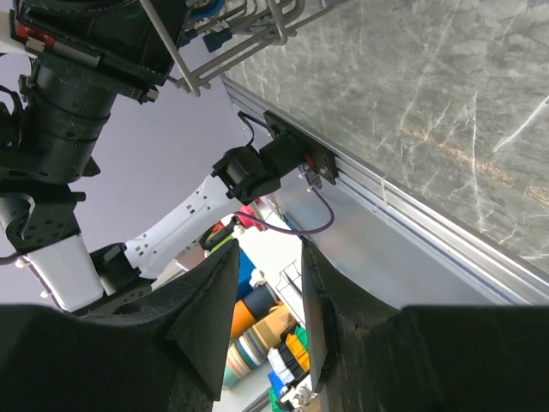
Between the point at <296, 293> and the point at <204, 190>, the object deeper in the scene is the point at <296, 293>.
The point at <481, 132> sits 25 centimeters from the camera.
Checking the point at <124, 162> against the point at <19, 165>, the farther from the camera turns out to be the point at <124, 162>.
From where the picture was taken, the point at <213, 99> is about 77 centimeters away.
